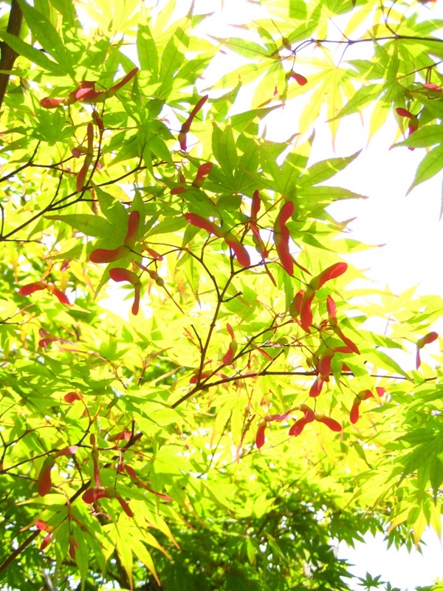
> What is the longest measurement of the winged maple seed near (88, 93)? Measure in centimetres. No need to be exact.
4 centimetres
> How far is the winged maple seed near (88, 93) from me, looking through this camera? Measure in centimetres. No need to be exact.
28 centimetres
